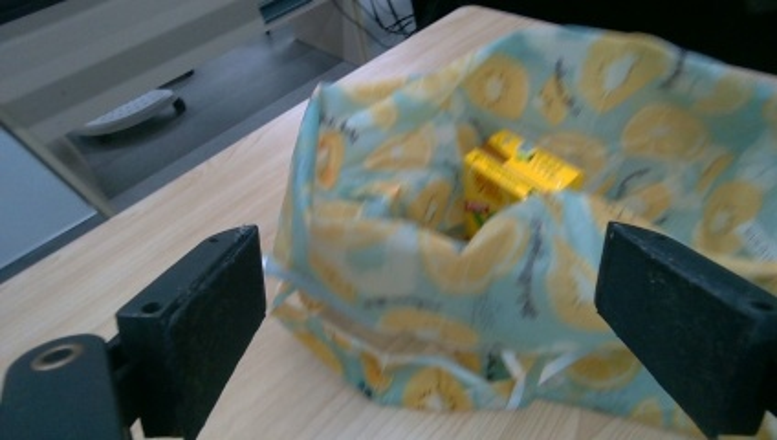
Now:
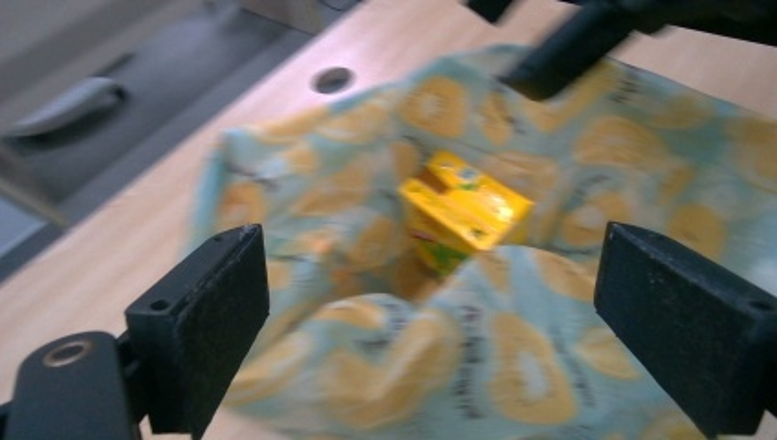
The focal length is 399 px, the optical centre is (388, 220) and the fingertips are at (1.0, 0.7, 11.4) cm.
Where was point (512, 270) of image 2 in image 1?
[566, 209]
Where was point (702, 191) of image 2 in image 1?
[742, 171]
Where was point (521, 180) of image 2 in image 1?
[573, 159]
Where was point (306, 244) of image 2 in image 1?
[378, 189]
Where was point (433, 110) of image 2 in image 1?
[496, 91]
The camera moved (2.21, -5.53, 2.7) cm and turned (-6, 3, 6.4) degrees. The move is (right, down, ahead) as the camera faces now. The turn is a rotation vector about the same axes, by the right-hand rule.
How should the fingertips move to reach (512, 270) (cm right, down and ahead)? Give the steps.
Match in image 1: (566, 209)
Lens distortion: small
Without the rotation = (566, 209) rotated by (6, -3, -6.4) degrees = (539, 149)
Parallax in y = 149 - 270 = -121 px
Pixels from centre = 149 - 220 = -71 px
Depth = (focal length * move down - pixels from centre * move ahead) / parallax = (399 * (-5.53) - (-71) * 2.7) / (-121) = (-2206.47 - (-191.7)) / (-121) = -2014.77 / (-121) = 16.7 cm
Right of the camera = (x - centre x) * depth / focal length = (512 - 388) * 16.7 / 399 = 5.2 cm
Down from the camera = (y - centre y) * depth / focal length = (270 - 220) * 16.7 / 399 = 2.1 cm
Offset = (right, down, depth) - fingertips = (5.2, 2.1, 16.7) - (1.0, 0.7, 11.4) = (4.2, 1.4, 5.3) cm
Is that point where the fingertips would close? no
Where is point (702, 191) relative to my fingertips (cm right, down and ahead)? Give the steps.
Match in image 1: (742, 171)
Lens distortion: small
Without the rotation = (742, 171) rotated by (6, -3, -6.4) degrees = (704, 93)
Parallax in y = 93 - 191 = -98 px
Pixels from centre = 93 - 220 = -127 px
Depth = (focal length * move down - pixels from centre * move ahead) / parallax = (399 * (-5.53) - (-127) * 2.7) / (-98) = (-2206.47 - (-342.9)) / (-98) = -1863.57 / (-98) = 19.0 cm
Right of the camera ≈ 15.1 cm
Down from the camera ≈ -1.4 cm
Offset = (right, down, depth) - fingertips = (15.1, -1.4, 19.0) - (1.0, 0.7, 11.4) = (14.1, -2.1, 7.6) cm
Is that point where the fingertips would close? no
